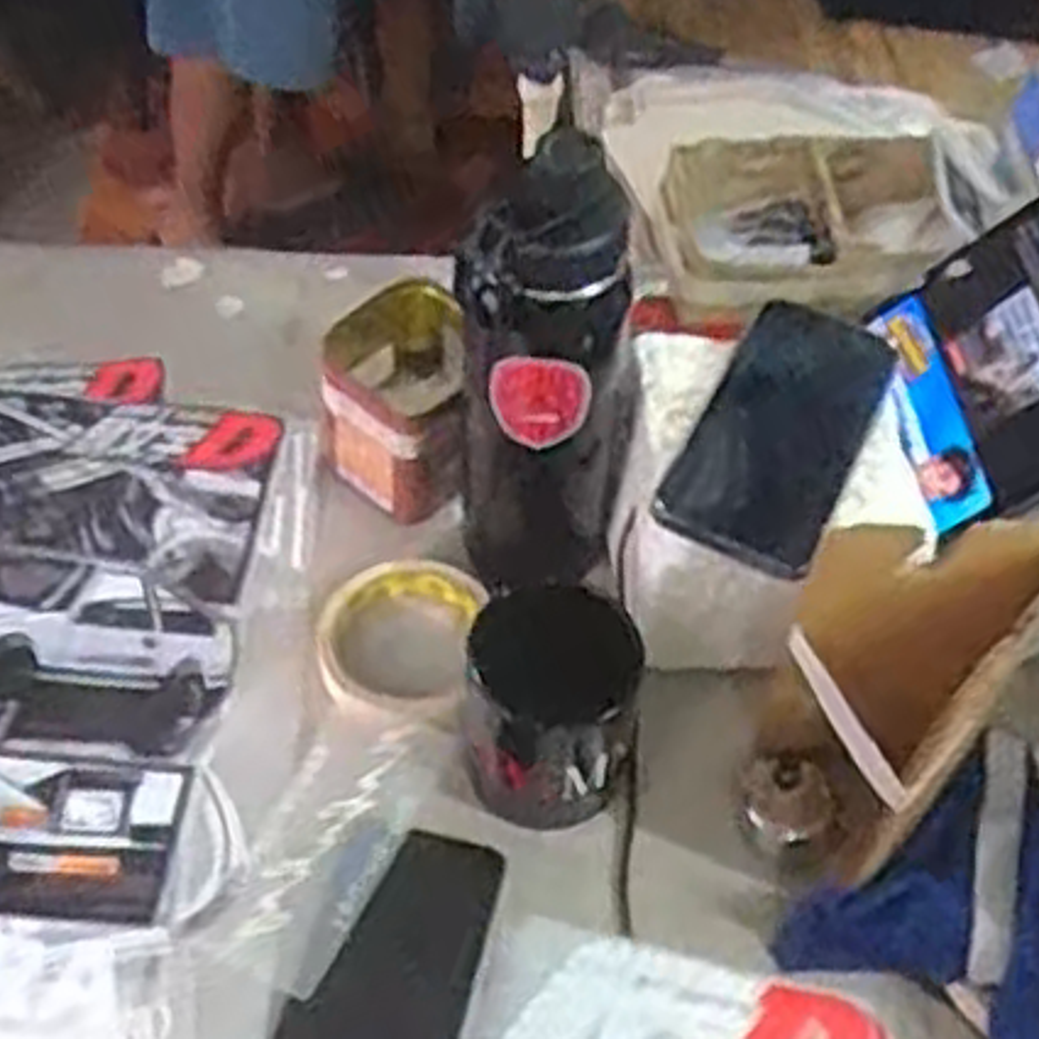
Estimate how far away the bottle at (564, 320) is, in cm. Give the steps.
Edges: (555, 126), (573, 581)
Actual size ~ 22.7 cm
Size in pixels = sqrt((573 - 555)**2 + (581 - 126)**2) = 455 px
Focal length ~ 1440 px
Depth = focal length * actual size / size in pixels = 1440 * 22.7 / 455 = 71.8 cm
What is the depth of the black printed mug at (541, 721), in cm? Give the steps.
Edges: (549, 582), (549, 830)
Actual size ~ 11.7 cm
Size in pixels = 830 - 582 = 248 px
Depth = focal length * actual size / size in pixels = 1440 * 11.7 / 248 = 67.9 cm
